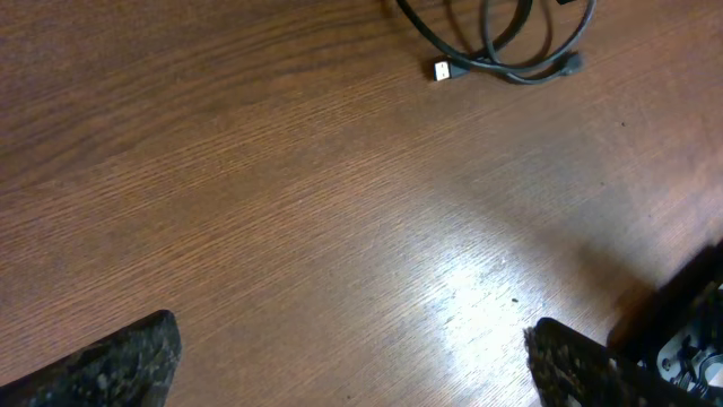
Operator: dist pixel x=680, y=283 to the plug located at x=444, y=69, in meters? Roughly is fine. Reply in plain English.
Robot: The estimated distance from the plug located at x=444, y=69 to pixel x=680, y=283 is 0.35 m.
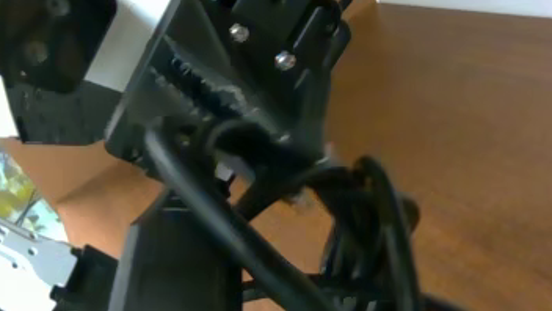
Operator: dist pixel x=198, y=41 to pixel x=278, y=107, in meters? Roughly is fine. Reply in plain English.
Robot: The estimated distance from pixel x=278, y=107 to pixel x=198, y=41 is 0.04 m.
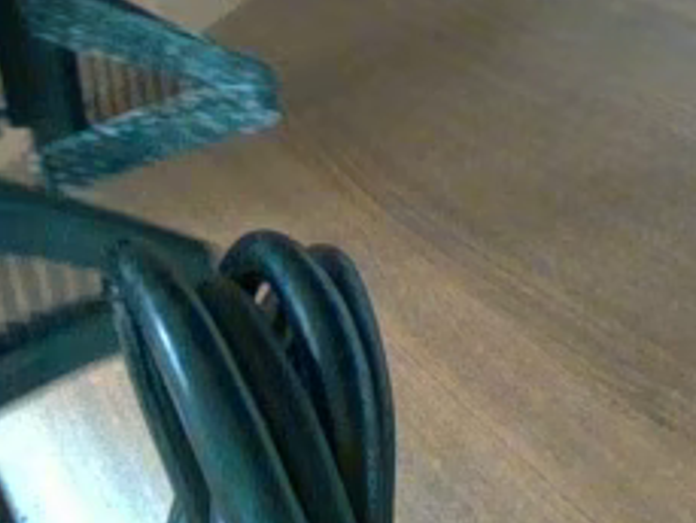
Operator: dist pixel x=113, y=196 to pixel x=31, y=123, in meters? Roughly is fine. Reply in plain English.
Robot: The estimated distance from pixel x=31, y=123 to pixel x=113, y=196 is 0.59 m.
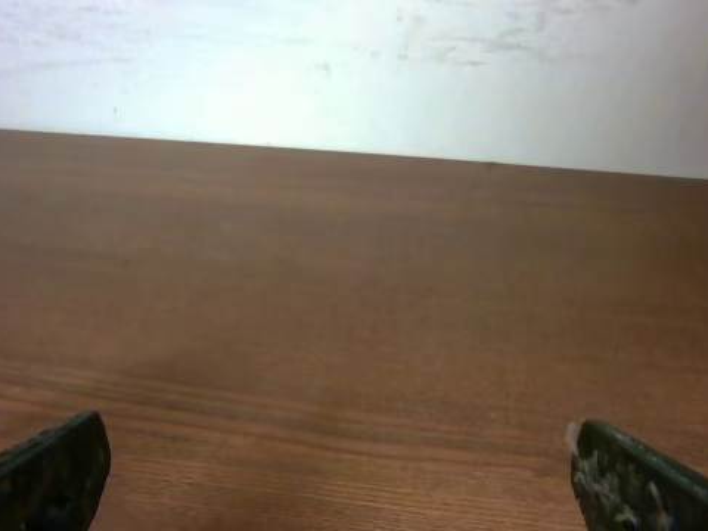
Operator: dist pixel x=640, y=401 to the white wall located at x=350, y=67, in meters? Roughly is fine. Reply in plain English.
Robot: The estimated distance from the white wall located at x=350, y=67 to pixel x=640, y=401 is 0.44 m.
